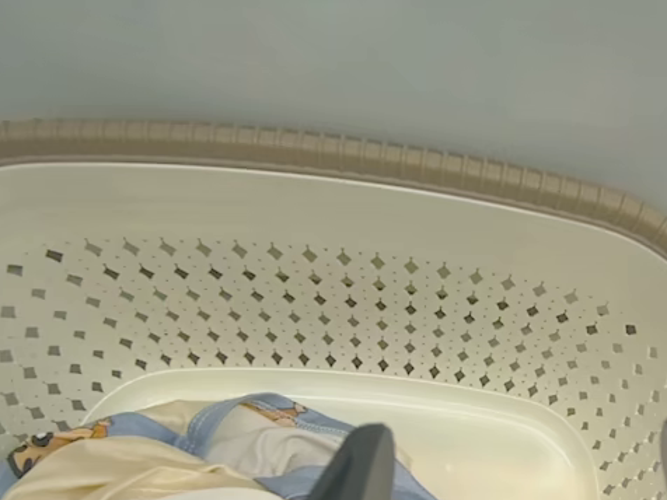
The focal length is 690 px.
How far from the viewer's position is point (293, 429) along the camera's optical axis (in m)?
0.298

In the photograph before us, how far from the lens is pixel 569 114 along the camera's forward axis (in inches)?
7.96

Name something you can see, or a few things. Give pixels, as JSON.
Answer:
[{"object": "basket", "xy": [318, 292]}]

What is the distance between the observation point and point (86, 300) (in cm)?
29.7

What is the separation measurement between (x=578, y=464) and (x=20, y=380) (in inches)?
9.47

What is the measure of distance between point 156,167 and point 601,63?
0.145 m

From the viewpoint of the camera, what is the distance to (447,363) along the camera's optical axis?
0.302 metres

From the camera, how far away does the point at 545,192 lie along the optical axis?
8.19 inches

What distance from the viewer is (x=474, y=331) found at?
27.9 cm

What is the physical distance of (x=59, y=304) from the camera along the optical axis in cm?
29.5

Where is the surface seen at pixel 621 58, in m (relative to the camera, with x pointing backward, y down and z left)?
(-0.177, -0.051, -0.074)

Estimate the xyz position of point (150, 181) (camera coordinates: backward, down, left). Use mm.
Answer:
(-254, -21, 58)

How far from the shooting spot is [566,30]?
17.5 centimetres
